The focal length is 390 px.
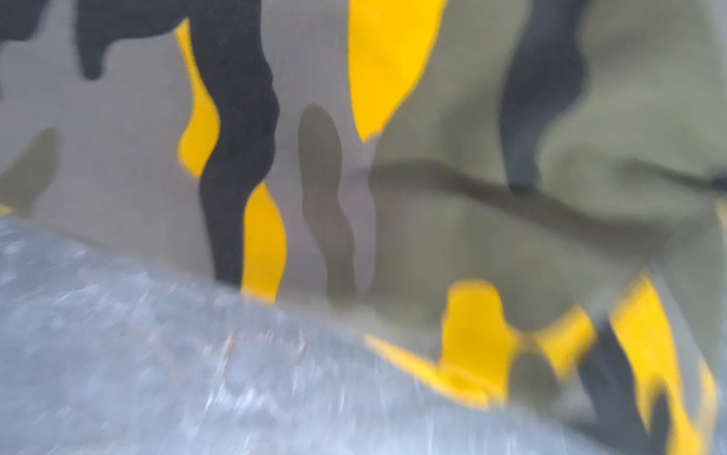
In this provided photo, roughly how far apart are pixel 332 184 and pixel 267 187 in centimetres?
2.3

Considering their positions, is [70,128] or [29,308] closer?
[70,128]

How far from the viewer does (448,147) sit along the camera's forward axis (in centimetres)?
14.4

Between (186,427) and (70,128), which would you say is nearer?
(70,128)

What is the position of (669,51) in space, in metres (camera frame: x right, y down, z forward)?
(0.091, -0.049, 0.132)

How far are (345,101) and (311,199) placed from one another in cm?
3.3

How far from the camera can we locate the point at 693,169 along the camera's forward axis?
0.140 metres

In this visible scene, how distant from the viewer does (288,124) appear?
138 millimetres

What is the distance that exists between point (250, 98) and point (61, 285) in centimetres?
11.1

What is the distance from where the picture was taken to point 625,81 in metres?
0.134

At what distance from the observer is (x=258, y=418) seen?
166 mm

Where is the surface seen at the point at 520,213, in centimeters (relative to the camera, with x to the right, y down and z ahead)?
(5.2, -0.4, 13.9)

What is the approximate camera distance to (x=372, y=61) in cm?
14.0

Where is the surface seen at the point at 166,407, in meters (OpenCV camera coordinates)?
(-0.087, 0.073, 0.160)

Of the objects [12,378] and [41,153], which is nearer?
[41,153]

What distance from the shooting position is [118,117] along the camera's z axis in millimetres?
125

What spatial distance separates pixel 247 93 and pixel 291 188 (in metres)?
0.033

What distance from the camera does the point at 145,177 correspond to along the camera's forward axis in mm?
126

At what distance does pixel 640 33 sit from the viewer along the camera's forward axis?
0.435ft

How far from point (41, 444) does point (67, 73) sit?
0.143m
